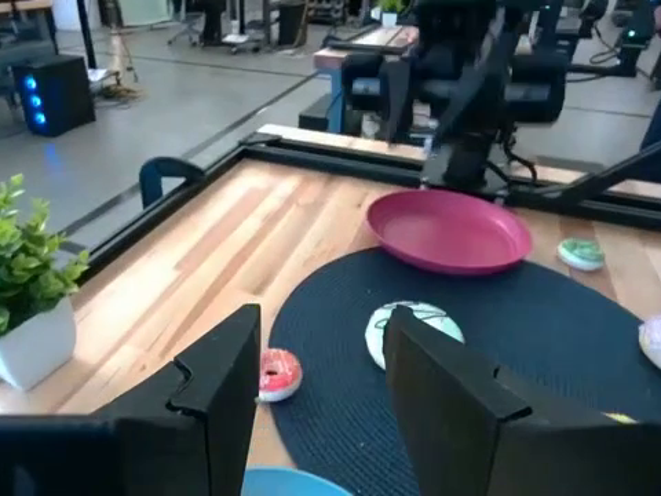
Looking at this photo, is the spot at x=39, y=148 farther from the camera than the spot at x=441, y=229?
Yep.
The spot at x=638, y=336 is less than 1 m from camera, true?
Yep.
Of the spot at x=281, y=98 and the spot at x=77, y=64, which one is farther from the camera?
spot at x=281, y=98
